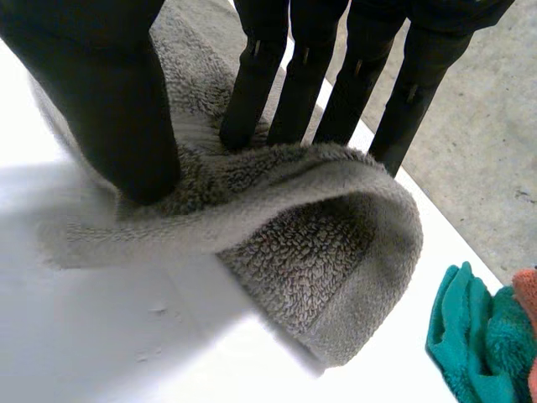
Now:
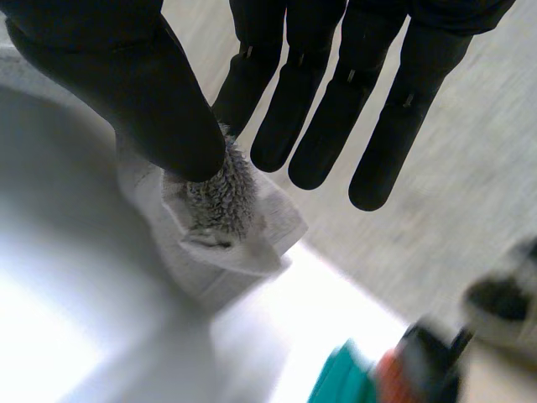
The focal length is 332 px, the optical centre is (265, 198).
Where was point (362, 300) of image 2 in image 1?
[465, 244]
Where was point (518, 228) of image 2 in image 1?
out of view
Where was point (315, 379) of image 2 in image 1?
[442, 277]
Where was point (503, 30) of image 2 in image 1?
out of view
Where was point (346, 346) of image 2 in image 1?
[467, 264]
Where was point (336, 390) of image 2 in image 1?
[466, 288]
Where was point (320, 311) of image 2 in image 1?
[436, 234]
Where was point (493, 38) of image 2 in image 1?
out of view
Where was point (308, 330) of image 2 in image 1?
[431, 242]
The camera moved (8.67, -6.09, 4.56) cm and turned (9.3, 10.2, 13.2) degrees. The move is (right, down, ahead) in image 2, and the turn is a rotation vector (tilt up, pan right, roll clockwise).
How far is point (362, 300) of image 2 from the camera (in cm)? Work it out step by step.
Same point in image 1: (465, 244)
Lens distortion: small
With the camera's turn undone = (465, 244) rotated by (-9.3, -10.2, -13.2) degrees = (406, 256)
Parallax in x = 406 - 362 = 44 px
Pixels from centre = 406 - 265 = 141 px
Depth = (focal length * move right - pixels from centre * move ahead) / parallax = (332 * 8.67 - 141 * 4.56) / 44 = (2878.44 - 642.96) / 44 = 2235.48 / 44 = 50.8 cm
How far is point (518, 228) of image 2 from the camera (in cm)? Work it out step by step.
Same point in image 1: out of view, so can't triangulate
Estimated depth ~ 44.5 cm
